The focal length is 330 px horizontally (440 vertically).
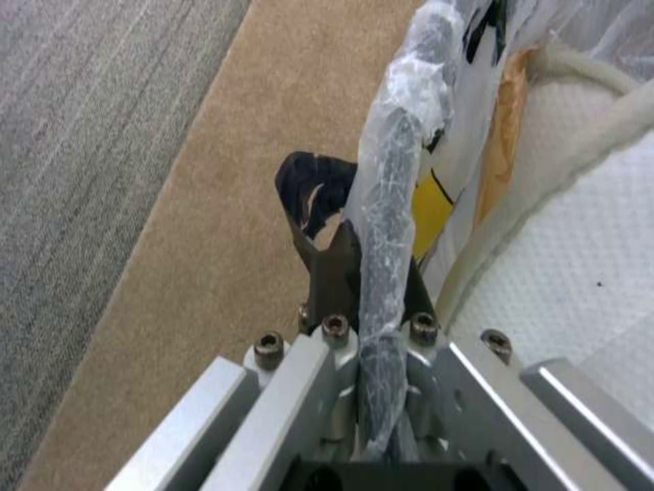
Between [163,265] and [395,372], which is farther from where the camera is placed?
[163,265]

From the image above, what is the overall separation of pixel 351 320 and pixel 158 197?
43.4 centimetres

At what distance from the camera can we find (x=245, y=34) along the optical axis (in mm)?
569

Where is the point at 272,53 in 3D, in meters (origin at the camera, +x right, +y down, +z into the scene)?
(-0.094, -0.247, 0.558)

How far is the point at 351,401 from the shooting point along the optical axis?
9.8 centimetres

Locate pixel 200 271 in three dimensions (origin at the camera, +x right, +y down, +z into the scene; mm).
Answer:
(-164, 22, 426)

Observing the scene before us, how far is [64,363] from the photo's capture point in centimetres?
38.7

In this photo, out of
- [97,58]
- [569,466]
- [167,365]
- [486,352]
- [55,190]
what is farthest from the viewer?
[97,58]

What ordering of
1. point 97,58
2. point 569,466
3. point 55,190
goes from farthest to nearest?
point 97,58 → point 55,190 → point 569,466

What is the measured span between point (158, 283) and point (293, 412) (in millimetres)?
406

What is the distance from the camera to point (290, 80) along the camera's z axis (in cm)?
54.0

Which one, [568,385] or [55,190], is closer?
[568,385]

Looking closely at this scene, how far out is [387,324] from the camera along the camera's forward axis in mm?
99

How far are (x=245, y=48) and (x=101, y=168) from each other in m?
0.265

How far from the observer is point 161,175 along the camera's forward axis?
0.470 meters

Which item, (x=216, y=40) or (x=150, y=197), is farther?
(x=216, y=40)

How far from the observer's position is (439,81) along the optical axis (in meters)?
0.111

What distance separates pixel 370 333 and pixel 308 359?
2.4cm

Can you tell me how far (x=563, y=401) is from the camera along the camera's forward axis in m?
0.075

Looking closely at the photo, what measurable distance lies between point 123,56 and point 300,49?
29.0 cm

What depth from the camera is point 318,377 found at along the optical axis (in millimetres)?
80

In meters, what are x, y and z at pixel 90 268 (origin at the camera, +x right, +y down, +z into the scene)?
(-0.305, 0.018, 0.421)

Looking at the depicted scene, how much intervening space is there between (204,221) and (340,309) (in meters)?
0.384
